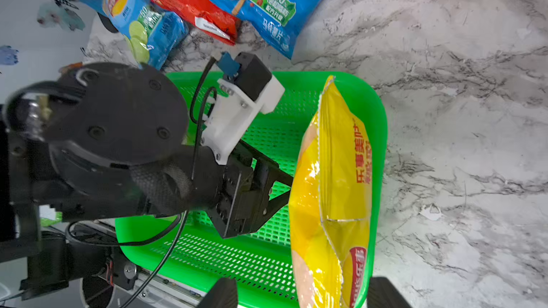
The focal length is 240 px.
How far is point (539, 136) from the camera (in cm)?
29.2
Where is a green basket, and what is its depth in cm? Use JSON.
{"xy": [251, 259], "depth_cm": 35.4}
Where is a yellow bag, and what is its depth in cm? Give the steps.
Location: (331, 188)
Opposite edges: (289, 218), (369, 223)
Apparent span = √((369 − 289)² + (223 − 218)²) = 80 px
True span ≈ 5.7 cm
Distance from the camera = focal length × true span / apparent span = 240 × 5.7 / 80 = 17.1 cm
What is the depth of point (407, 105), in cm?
34.5
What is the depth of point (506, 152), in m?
0.300
